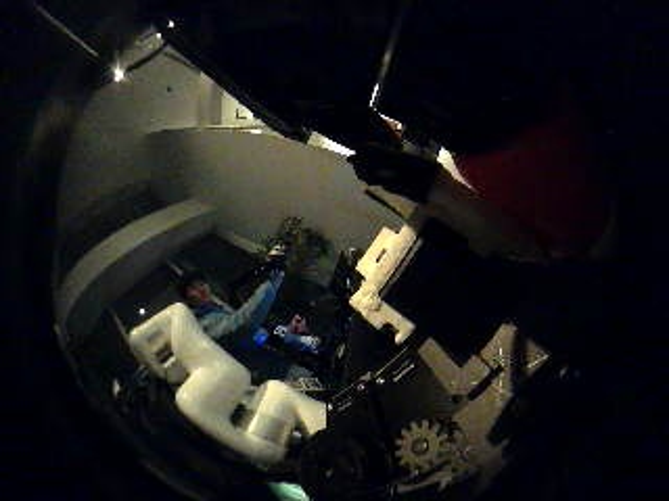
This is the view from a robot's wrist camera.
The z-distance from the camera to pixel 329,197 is 1.81 m.
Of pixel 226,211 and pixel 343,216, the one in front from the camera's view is pixel 343,216.
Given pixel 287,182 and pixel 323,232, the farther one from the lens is pixel 323,232.
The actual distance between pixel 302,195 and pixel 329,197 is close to 0.34 m.
